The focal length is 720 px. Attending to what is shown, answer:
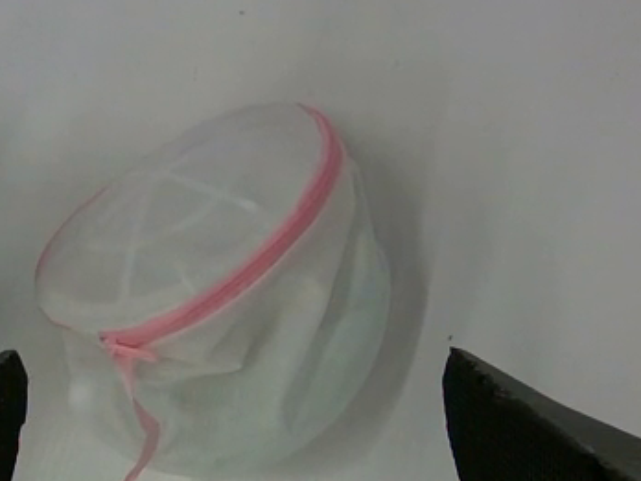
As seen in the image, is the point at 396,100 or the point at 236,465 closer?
the point at 236,465

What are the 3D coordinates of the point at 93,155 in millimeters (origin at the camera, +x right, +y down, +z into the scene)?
(-139, -52, 430)

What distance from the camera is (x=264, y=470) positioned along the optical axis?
342 mm

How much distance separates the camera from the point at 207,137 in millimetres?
344

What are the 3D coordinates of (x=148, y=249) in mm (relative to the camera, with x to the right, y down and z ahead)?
(-73, 4, 297)

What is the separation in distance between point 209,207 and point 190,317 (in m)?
0.05

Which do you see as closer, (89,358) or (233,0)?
(89,358)

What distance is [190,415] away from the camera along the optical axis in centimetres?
29.8

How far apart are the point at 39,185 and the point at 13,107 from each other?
0.07m

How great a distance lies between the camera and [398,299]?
0.36 metres

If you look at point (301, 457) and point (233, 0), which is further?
point (233, 0)

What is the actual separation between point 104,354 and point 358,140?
0.586 ft

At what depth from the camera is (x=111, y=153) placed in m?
0.43

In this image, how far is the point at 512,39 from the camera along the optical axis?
0.40 metres

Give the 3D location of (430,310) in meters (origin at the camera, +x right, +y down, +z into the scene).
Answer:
(0.052, 0.034, 0.353)

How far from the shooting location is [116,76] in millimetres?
446

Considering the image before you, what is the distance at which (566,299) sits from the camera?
0.34 metres

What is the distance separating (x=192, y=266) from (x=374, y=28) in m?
0.20

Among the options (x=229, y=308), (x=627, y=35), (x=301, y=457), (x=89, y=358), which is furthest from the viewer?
(x=627, y=35)

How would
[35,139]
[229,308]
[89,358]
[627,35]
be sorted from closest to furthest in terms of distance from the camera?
1. [229,308]
2. [89,358]
3. [627,35]
4. [35,139]

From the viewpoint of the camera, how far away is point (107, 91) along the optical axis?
0.44 metres

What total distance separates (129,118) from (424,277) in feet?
0.67

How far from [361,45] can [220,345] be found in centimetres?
20.7
